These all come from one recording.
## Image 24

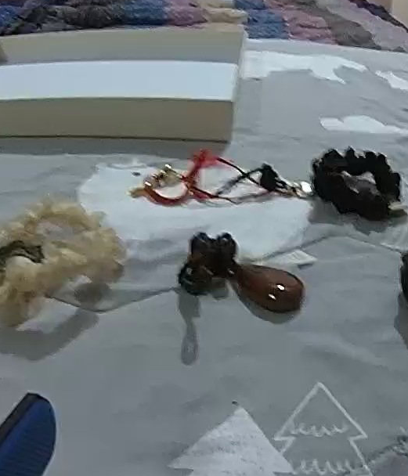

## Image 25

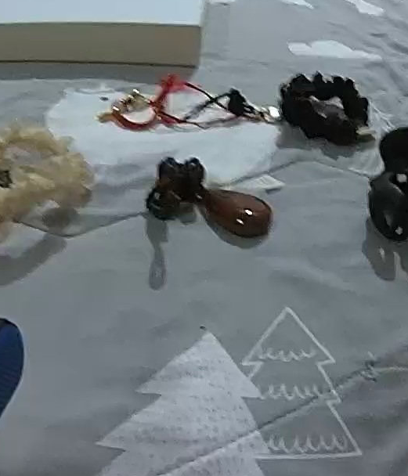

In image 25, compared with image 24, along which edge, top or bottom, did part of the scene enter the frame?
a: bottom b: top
a
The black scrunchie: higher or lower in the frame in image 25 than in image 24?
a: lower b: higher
b
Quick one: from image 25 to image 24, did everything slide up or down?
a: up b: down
b
